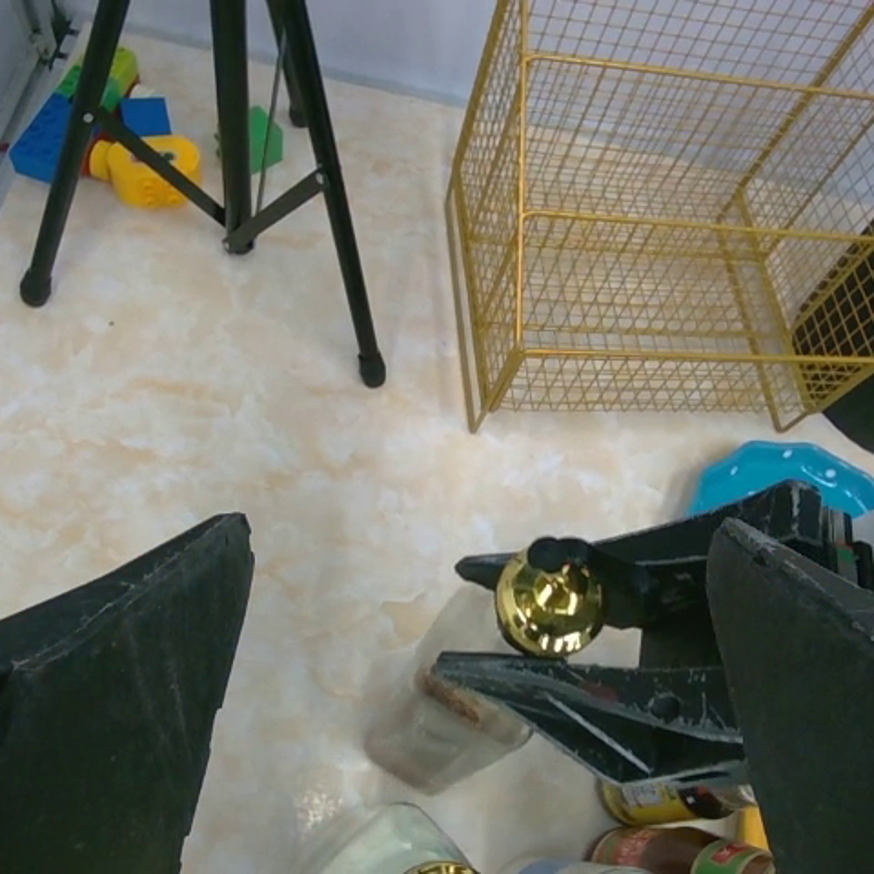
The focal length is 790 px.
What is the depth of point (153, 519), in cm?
48.4
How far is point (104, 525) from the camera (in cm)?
47.6
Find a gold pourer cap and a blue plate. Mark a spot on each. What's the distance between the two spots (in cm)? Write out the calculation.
Gold pourer cap: pixel (547, 599), depth ≈ 24.6 cm
Blue plate: pixel (762, 465), depth ≈ 58.4 cm
Difference in the image plane ≈ 19.5 cm
Depth difference = 58.4 - 24.6 = 33.8 cm
Distance = √(difference in the image plane² + depth difference²) = √(19.5² + 33.8²) = 39.0 cm
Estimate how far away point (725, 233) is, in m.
0.70
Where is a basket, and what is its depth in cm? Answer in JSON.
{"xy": [670, 186], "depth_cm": 71.9}
